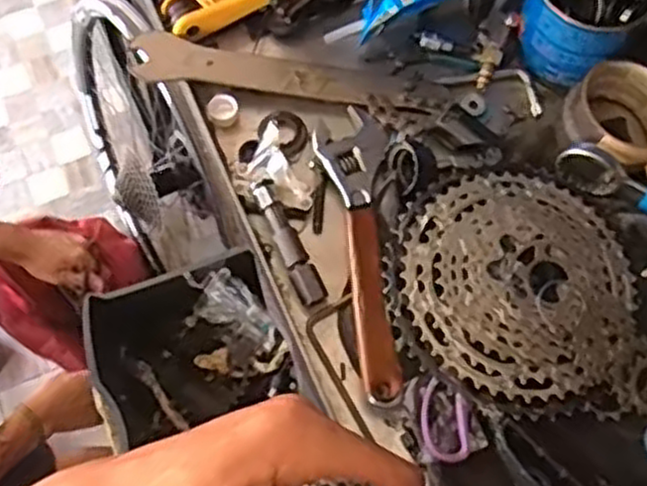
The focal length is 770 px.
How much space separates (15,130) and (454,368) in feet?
4.301

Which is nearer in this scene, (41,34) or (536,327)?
(536,327)

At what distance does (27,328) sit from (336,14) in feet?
2.499

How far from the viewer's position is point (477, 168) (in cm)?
60.3

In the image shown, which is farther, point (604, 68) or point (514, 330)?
point (604, 68)

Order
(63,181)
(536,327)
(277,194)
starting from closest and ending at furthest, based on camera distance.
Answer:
(536,327) < (277,194) < (63,181)

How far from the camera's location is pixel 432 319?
1.786ft

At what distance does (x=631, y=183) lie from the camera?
58.8 cm

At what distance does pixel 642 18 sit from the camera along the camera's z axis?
57.4 cm

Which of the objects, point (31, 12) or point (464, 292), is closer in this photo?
point (464, 292)

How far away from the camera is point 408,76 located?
2.148 feet

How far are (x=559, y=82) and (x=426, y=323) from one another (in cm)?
24.9

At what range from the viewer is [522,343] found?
0.536 meters

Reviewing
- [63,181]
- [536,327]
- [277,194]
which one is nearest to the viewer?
[536,327]

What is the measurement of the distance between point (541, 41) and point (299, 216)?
24.0cm

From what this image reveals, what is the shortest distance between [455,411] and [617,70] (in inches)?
12.17

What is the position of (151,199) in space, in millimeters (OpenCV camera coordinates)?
(-262, -66, 1181)

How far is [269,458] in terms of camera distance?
0.254m

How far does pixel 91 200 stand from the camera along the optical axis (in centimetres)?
155.0

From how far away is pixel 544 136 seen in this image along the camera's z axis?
0.624 m

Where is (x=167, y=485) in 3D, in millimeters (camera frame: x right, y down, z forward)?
(-51, 80, 257)

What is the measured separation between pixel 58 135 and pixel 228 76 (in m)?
1.065

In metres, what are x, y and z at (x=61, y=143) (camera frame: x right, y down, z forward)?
(-0.531, -0.203, 1.589)
